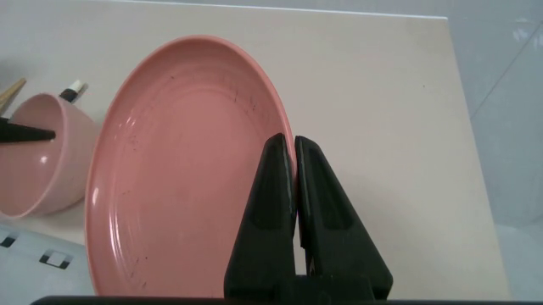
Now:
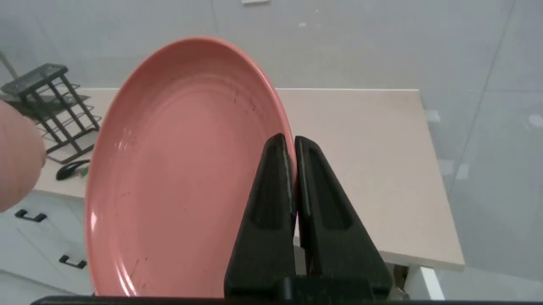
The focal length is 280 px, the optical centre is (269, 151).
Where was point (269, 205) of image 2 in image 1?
on the gripper
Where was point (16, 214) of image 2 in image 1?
out of view
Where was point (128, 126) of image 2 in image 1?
moved
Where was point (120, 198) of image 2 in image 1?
moved
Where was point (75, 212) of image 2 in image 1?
out of view
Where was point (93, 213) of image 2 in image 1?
moved
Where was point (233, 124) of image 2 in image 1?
moved
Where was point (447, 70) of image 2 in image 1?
out of view
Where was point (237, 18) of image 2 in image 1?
out of view
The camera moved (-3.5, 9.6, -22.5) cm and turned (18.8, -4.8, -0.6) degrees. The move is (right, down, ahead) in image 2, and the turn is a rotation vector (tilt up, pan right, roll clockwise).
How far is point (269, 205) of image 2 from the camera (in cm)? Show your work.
Match in image 1: it moves with the camera, so can't triangulate
Estimated depth ≈ 9.1 cm
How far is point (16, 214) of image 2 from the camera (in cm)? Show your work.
Match in image 1: out of view, so can't triangulate
Estimated depth ≈ 80.0 cm
